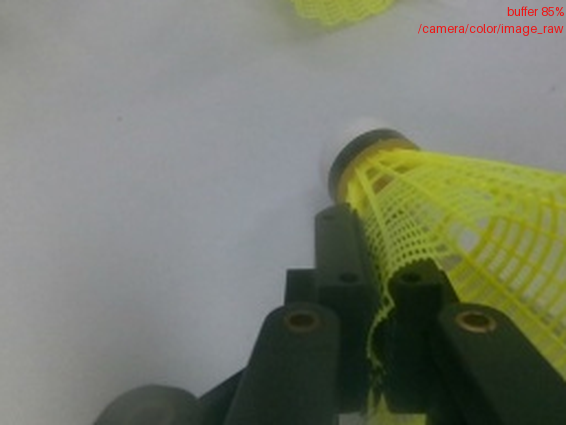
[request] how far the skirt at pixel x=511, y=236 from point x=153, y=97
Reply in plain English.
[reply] They're about 5.7 inches apart.
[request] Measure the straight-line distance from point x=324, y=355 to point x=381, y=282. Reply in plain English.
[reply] Straight line: 0.9 inches.
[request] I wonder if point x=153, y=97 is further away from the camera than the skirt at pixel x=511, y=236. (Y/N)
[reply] Y
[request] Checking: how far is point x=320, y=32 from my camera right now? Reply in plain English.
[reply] Looks like 7.8 inches.
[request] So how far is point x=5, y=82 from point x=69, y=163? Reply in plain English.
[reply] I get 2.8 inches.
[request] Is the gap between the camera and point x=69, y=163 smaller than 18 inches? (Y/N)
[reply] Y
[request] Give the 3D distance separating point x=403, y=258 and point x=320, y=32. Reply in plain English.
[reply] approx 5.6 inches
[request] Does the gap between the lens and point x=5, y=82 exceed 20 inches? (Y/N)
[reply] N
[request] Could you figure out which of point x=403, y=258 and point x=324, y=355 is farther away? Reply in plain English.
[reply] It's point x=403, y=258.
